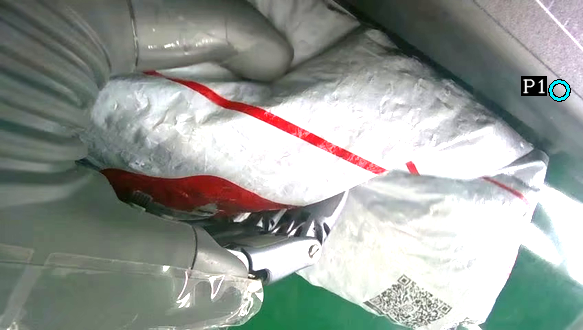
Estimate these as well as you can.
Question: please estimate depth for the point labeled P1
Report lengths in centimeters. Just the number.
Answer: 11.3

